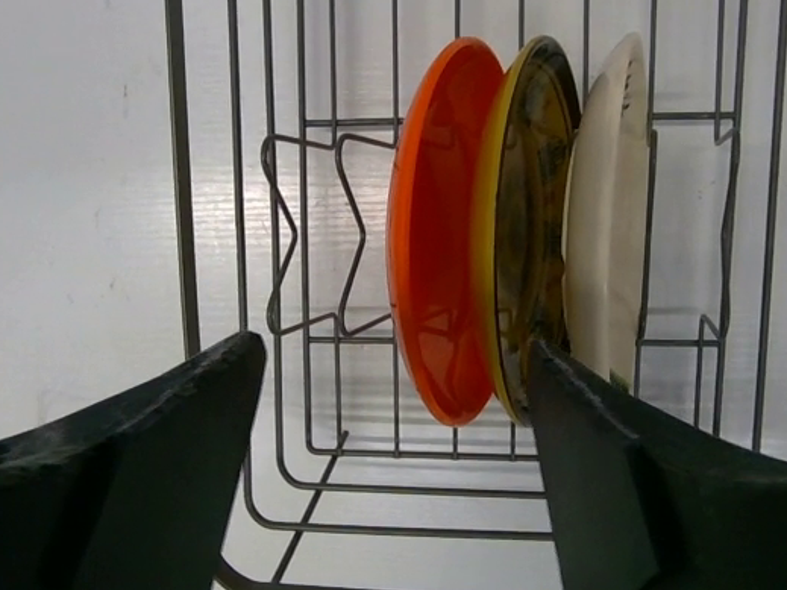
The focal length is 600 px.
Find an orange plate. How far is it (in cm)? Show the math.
Position in the image: (437, 156)
Opposite edges: (436, 417), (447, 45)
Apparent span = sqrt((447 - 436)**2 + (417 - 45)**2) = 372 px
Actual span ~ 12.3 cm
Depth = focal length * actual span / apparent span = 600 * 12.3 / 372 = 19.8 cm
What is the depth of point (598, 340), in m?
0.18
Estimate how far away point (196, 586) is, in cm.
10.3
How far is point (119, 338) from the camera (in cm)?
33.6
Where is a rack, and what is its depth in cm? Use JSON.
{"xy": [332, 138], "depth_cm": 31.1}
